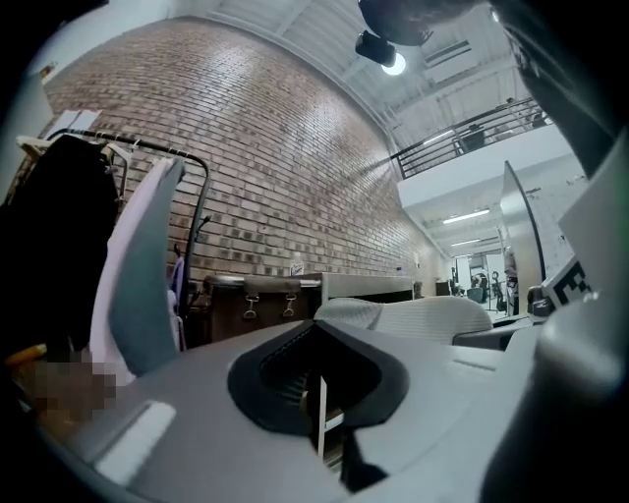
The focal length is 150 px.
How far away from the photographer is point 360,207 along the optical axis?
62.93 inches

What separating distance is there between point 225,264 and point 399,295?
1.038m

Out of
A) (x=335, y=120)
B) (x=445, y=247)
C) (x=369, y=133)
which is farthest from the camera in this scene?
(x=445, y=247)

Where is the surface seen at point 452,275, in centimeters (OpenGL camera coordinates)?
(543.3, -104.3, -456.4)

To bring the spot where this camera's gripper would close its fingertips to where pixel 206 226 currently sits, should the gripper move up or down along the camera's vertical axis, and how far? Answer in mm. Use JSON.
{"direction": "up", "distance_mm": 168}

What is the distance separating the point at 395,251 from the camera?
2051 millimetres

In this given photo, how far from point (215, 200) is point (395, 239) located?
230.4cm

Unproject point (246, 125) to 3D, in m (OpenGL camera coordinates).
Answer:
(-0.511, 0.930, -0.861)

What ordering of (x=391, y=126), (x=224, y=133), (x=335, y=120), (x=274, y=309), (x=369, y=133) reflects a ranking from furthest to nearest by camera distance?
(x=391, y=126) → (x=369, y=133) → (x=335, y=120) → (x=224, y=133) → (x=274, y=309)

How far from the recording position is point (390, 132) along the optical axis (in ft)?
12.057

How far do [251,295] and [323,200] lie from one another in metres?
1.068

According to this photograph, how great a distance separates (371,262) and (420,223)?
9.946ft

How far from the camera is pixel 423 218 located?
10.689 feet

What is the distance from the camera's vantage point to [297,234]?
99.4 centimetres

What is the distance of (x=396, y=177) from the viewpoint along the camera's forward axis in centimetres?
301.6

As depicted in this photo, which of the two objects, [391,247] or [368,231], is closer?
[368,231]

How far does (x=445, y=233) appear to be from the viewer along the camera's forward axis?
3.897 meters

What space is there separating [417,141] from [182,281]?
19.597 ft

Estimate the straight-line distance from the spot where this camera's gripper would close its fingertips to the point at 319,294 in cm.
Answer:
34.4

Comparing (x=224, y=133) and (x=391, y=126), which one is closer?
(x=224, y=133)

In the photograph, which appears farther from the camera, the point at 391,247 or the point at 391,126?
the point at 391,126

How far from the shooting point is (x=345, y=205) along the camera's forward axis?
1419 millimetres

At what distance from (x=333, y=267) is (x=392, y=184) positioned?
8.301 ft

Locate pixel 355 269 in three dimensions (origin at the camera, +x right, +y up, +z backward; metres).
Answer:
(0.375, -0.189, -1.333)

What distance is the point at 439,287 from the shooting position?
11.836 feet

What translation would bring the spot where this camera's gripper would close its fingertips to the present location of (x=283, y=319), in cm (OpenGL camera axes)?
(-9.3, -14.1, -27.1)

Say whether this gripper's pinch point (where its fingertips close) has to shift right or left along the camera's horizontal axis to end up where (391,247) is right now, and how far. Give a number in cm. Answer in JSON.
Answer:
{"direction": "right", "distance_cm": 108.9}
